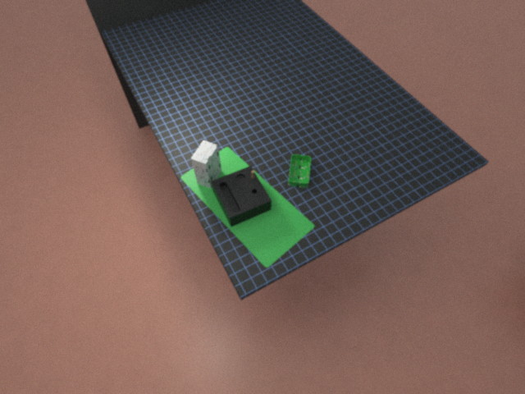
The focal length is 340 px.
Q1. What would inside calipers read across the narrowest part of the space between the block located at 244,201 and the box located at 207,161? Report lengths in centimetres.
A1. ~1.2 cm

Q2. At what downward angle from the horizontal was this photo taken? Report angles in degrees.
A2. ~57°

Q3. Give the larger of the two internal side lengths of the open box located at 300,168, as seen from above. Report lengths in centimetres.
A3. ~12.8 cm

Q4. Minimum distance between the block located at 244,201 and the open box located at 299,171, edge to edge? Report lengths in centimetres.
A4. ~10.9 cm

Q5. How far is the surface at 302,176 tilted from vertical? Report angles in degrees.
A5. ~90°

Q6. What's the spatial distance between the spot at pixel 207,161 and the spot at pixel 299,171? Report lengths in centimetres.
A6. ~36.8 cm

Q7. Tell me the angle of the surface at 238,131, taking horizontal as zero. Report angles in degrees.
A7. ~0°

